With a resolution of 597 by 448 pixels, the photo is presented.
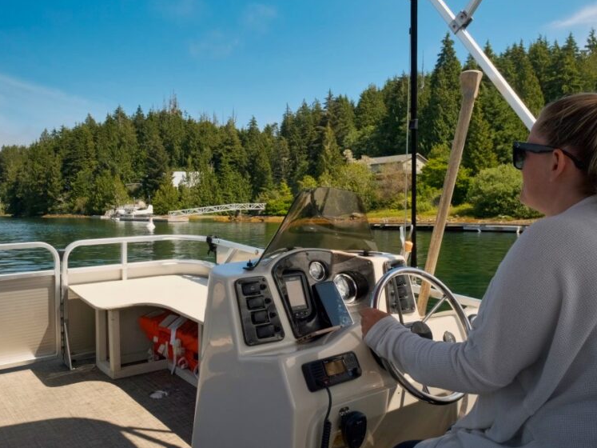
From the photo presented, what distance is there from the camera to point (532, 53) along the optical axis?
5759 centimetres

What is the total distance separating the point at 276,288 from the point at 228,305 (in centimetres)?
17

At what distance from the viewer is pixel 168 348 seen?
11.0 ft

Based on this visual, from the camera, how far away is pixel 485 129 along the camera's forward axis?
47783mm

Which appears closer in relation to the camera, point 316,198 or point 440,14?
point 316,198

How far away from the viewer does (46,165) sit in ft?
222

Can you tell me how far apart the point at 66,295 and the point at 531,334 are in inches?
136

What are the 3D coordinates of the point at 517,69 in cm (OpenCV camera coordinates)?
(2432, -1726, 5742)

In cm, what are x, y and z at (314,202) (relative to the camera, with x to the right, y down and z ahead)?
(6, -8, 180)

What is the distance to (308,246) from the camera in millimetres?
1808

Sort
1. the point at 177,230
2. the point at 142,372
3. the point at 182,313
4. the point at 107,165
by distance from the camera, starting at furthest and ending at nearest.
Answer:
the point at 107,165 → the point at 177,230 → the point at 142,372 → the point at 182,313

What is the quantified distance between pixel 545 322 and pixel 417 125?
2.06 metres

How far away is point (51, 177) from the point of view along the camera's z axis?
222 feet

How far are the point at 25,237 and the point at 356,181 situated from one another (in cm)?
2722

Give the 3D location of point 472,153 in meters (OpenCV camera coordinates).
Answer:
(16.21, -6.62, 47.87)

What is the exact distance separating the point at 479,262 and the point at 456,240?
8420 millimetres

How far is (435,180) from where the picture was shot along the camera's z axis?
44124 millimetres

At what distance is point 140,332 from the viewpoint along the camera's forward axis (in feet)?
11.8

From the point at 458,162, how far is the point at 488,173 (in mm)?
39616

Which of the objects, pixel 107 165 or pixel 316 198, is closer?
pixel 316 198

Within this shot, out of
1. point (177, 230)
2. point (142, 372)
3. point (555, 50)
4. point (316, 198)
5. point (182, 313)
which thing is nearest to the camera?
point (316, 198)

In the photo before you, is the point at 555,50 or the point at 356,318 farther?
the point at 555,50

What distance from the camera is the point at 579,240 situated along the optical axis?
0.96 meters
